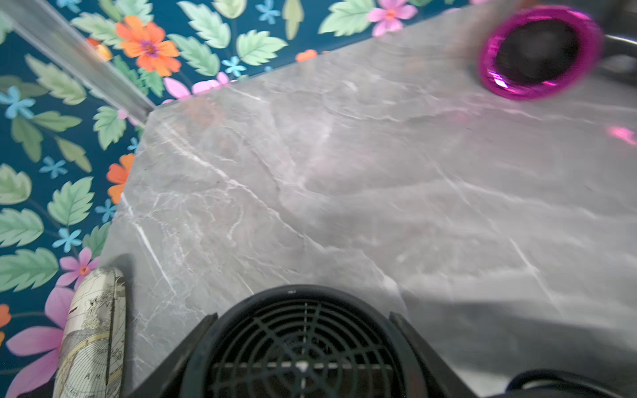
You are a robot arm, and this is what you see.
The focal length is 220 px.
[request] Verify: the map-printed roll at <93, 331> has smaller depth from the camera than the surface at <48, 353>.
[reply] yes
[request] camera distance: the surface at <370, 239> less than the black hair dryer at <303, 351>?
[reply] no
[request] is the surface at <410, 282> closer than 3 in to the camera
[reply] no
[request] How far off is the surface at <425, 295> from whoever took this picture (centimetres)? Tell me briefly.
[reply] The estimated depth of the surface at <425, 295> from the camera is 18.0 cm.
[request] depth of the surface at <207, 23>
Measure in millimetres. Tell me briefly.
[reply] The z-distance from the camera to the surface at <207, 23> is 324 mm.
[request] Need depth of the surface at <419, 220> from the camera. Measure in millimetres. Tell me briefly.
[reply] Relative to the camera, the surface at <419, 220> sits at a depth of 204 mm.
